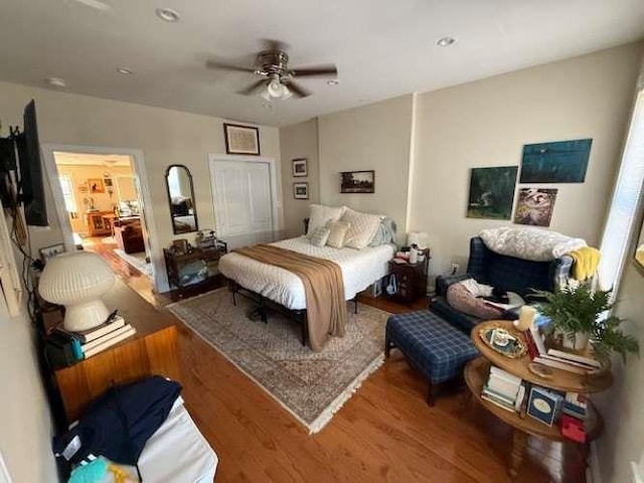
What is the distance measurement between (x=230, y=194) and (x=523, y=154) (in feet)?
13.2

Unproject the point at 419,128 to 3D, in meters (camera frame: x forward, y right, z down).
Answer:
(3.30, 1.21, -1.41)

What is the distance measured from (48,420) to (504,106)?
4.08 metres

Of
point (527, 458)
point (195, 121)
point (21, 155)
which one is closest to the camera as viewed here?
point (21, 155)

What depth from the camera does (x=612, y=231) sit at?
2.20 metres

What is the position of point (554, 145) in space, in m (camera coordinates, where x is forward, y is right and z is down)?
(2.47, 2.17, -0.89)

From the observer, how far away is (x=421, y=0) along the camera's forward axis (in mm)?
1565

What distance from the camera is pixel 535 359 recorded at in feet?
4.35

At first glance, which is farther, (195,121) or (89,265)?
(195,121)

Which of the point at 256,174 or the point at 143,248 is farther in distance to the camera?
the point at 143,248

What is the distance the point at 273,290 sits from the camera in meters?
2.47

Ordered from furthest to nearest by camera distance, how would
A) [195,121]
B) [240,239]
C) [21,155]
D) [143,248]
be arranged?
[143,248] → [240,239] → [195,121] → [21,155]

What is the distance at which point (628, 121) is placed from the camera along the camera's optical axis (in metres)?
2.11

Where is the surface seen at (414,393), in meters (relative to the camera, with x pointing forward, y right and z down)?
(1.94, 0.67, 1.11)

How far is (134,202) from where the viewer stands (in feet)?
27.6

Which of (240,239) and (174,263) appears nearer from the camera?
(174,263)

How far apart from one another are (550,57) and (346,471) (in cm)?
352

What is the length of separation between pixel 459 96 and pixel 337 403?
3286 millimetres

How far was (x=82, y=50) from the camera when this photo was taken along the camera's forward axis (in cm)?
204

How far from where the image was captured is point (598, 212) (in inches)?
92.8

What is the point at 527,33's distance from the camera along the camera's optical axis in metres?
1.94

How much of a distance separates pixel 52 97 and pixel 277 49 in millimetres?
2622

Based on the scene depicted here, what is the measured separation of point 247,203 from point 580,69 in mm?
4442
